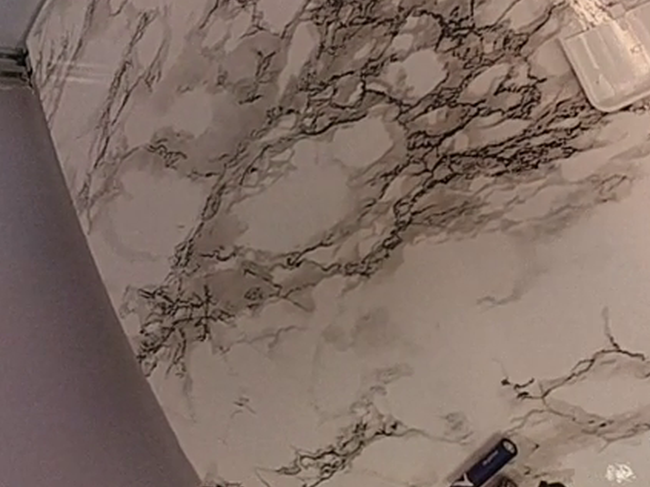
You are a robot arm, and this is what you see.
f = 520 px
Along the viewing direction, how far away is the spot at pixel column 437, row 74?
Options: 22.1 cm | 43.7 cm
22.1 cm
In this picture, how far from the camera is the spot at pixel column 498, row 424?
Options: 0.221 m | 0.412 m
0.221 m
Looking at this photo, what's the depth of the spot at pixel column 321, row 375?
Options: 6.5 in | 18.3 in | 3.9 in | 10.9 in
10.9 in
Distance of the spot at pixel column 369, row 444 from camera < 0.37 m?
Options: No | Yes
Yes
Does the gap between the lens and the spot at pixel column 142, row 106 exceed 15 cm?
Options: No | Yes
Yes
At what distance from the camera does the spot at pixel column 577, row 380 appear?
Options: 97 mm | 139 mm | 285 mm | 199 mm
199 mm
